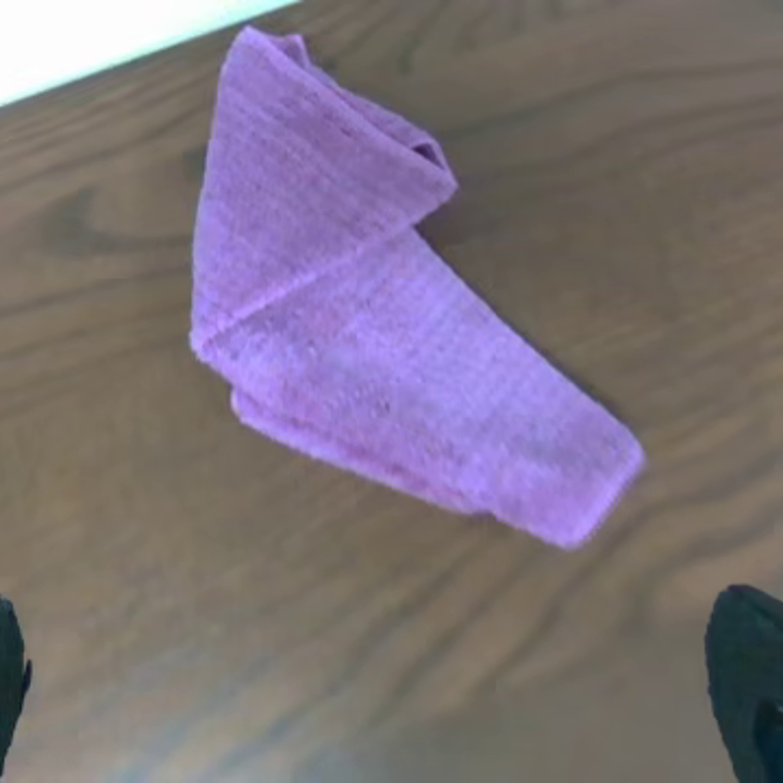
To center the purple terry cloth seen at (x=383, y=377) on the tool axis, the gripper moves 1.3 cm right and 5.2 cm down.
